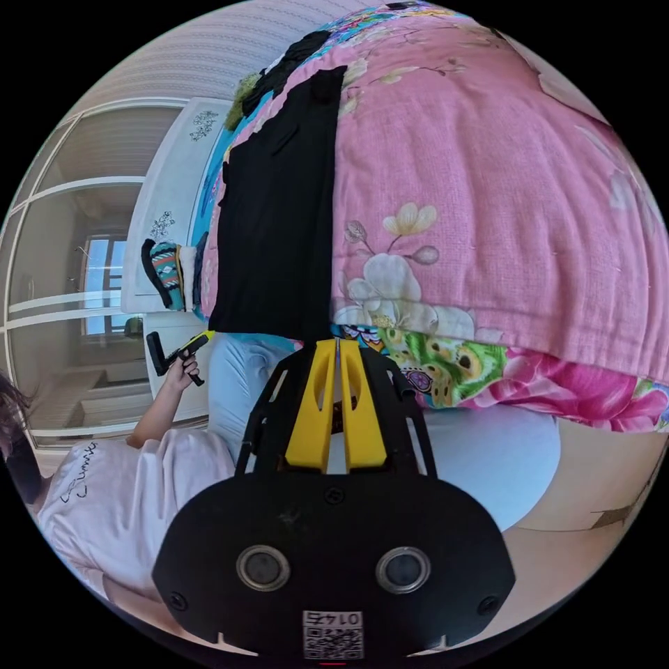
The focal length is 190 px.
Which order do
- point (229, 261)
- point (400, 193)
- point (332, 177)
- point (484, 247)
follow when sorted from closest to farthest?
point (484, 247), point (400, 193), point (332, 177), point (229, 261)

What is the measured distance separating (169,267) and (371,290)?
1036mm

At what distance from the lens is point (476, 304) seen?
4.83 inches

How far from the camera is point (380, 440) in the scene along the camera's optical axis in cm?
6.4

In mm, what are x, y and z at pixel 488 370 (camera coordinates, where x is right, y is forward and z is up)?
(128, 132, -23)

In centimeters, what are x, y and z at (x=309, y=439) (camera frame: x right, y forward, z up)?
(-0.9, 6.5, -3.5)

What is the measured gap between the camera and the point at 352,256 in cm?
18.5

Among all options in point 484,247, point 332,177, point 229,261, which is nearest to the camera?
point 484,247

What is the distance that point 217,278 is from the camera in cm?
56.4

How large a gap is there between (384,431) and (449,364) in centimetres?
13.1

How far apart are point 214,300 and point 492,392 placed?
770 mm

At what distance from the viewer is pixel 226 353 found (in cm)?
58.3

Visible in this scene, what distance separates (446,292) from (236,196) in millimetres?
568

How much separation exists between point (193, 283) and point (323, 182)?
3.093 ft

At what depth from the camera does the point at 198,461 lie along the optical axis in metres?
0.283

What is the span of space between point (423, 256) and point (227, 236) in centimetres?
53.3

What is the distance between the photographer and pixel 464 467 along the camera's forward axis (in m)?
0.141

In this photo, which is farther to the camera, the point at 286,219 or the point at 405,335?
the point at 286,219

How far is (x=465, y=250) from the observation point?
11.7cm

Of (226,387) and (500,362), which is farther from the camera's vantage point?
(226,387)

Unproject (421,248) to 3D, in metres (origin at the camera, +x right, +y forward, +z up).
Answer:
(0.068, 0.137, 0.075)

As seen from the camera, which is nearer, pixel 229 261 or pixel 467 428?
pixel 467 428

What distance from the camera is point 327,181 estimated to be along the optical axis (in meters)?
0.191
